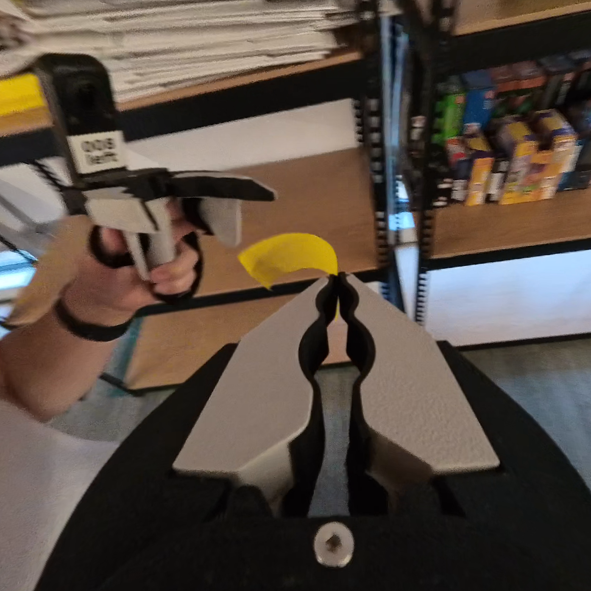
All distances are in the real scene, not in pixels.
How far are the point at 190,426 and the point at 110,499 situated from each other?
0.057 feet

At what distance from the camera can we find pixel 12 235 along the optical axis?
179.2 centimetres

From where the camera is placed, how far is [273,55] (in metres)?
0.555

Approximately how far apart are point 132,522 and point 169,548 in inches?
0.45

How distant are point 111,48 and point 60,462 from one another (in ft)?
1.797

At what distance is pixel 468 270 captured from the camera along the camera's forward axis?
1.505m

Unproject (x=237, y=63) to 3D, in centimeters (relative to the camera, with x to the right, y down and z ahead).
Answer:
(-8.0, -35.6, 56.3)

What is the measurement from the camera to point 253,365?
90mm

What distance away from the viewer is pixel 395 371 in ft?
0.271

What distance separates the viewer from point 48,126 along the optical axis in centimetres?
66.0

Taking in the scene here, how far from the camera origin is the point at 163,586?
4.7 cm

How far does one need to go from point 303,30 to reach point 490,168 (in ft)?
2.077

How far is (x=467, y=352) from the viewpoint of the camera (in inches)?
53.99

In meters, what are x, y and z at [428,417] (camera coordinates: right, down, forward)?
(0.030, 0.027, 0.069)

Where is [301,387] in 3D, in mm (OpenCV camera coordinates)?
(3, 23, 81)

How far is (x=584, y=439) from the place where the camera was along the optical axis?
1070mm

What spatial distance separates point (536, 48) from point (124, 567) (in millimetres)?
760
